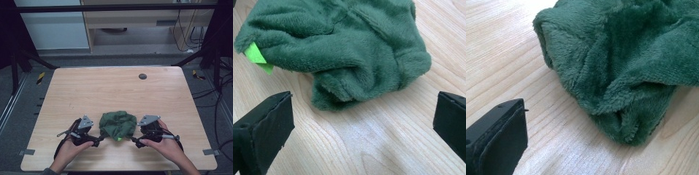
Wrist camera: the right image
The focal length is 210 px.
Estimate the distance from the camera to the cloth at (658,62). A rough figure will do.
~111 mm
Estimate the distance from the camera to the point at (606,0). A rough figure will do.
~131 mm
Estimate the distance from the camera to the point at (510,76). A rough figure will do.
~171 mm
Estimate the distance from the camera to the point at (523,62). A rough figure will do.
~179 mm
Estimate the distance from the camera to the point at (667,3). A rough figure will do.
~149 mm
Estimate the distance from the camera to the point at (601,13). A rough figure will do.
~125 mm
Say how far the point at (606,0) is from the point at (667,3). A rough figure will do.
~51 mm
